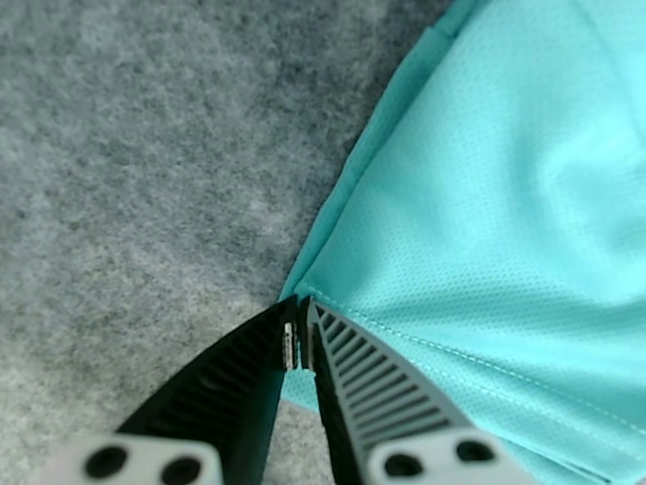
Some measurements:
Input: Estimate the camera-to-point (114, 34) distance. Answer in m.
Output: I'd say 0.096 m.
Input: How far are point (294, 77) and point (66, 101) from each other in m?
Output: It's about 0.050 m.
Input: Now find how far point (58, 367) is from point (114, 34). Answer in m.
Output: It's about 0.089 m.
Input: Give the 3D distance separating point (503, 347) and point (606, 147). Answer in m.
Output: Around 0.058 m.
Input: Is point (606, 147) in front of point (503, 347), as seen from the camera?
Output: yes
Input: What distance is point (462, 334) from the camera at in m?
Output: Maybe 0.128 m.
